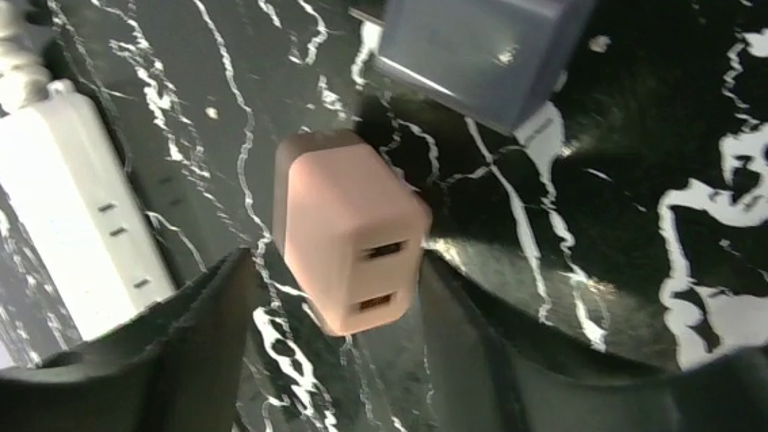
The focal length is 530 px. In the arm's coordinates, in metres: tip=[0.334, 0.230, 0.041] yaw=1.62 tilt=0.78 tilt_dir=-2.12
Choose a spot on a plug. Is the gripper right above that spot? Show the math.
Plug: pixel (351, 228)
Going straight down, the gripper lands at: (333, 263)
Offset right in the picture ~ 0.016 m
Offset up in the picture ~ 0.022 m
Picture right, in the arm's axes = (cos(yaw), sin(yaw)) = (cos(1.62), sin(1.62)) = (-0.049, 0.999)
Picture up, in the arm's axes = (-sin(yaw), cos(yaw)) = (-0.999, -0.049)
Move = offset right * picture right + offset up * picture up = 0.016 * (-0.049, 0.999) + 0.022 * (-0.999, -0.049) = (-0.023, 0.015) m
New position = tip + move = (0.334, 0.230) + (-0.023, 0.015) = (0.311, 0.245) m
Distance to move = sqrt((-0.023)**2 + 0.015**2) = 0.027 m
Lined up (within 0.02 m)? 0.027 >= 0.02, so no
